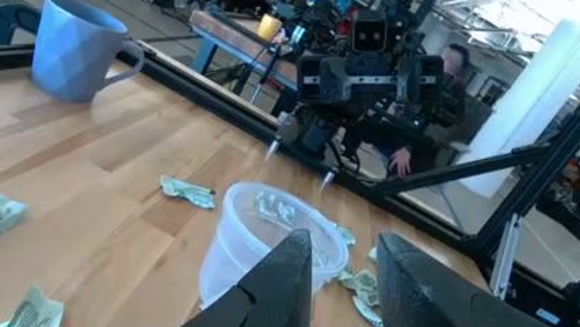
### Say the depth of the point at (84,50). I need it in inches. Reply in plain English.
The camera sees the point at (84,50) at a depth of 19.7 in.

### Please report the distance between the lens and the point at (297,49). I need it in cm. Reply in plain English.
The point at (297,49) has a depth from the camera of 169.5 cm.

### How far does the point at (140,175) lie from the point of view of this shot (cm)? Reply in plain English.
Measured from the camera, the point at (140,175) is 46.5 cm away.

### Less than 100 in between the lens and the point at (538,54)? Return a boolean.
False

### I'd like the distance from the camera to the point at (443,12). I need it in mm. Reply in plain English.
Relative to the camera, the point at (443,12) sits at a depth of 4505 mm.

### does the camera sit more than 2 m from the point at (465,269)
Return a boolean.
False

